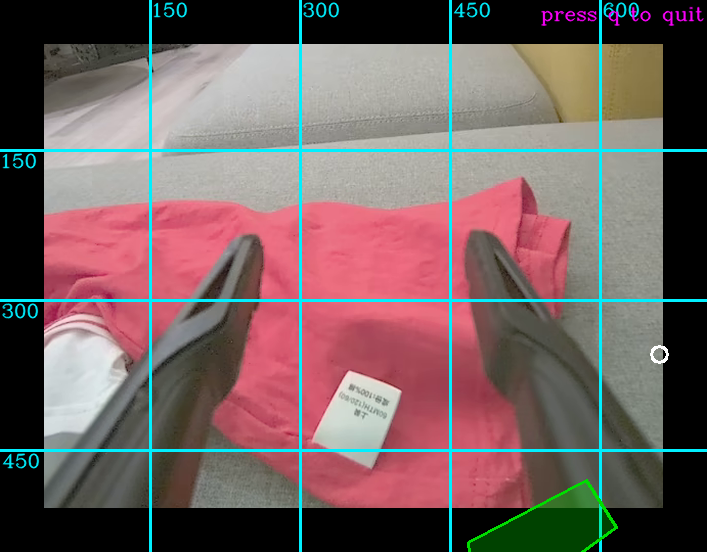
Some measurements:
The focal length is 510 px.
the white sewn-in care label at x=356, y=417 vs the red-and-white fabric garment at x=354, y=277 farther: The red-and-white fabric garment
